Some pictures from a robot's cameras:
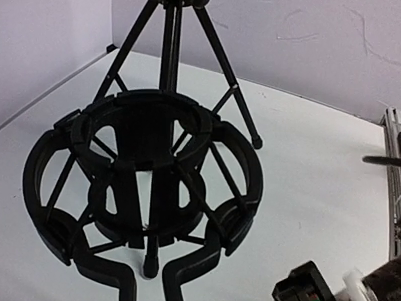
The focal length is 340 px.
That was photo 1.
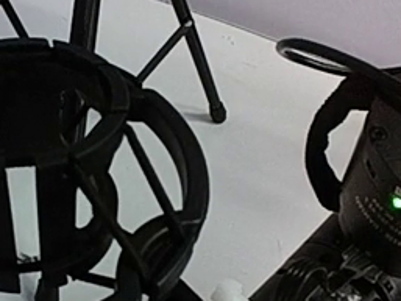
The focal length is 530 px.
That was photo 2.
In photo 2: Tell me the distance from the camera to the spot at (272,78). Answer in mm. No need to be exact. 708 millimetres
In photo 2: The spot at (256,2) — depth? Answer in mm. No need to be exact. 812 millimetres
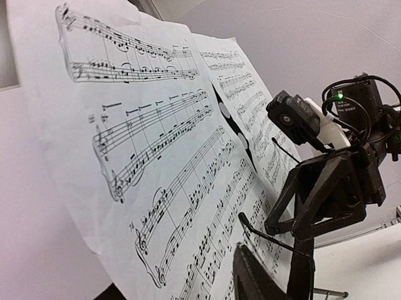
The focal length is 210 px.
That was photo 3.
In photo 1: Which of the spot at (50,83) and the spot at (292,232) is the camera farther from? The spot at (50,83)
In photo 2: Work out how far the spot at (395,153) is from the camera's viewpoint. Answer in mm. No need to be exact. 165 millimetres
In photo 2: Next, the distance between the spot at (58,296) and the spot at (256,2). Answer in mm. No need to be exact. 584 millimetres
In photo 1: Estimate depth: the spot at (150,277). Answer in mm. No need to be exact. 377 millimetres
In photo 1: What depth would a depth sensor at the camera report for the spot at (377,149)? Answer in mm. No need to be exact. 643 millimetres
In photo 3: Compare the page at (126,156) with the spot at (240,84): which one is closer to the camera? The page at (126,156)
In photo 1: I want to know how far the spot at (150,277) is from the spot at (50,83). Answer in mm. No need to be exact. 544 millimetres
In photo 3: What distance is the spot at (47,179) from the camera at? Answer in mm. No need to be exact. 398 millimetres
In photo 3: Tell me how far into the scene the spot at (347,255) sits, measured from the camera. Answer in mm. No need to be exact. 535 millimetres
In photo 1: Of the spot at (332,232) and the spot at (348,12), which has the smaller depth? The spot at (332,232)
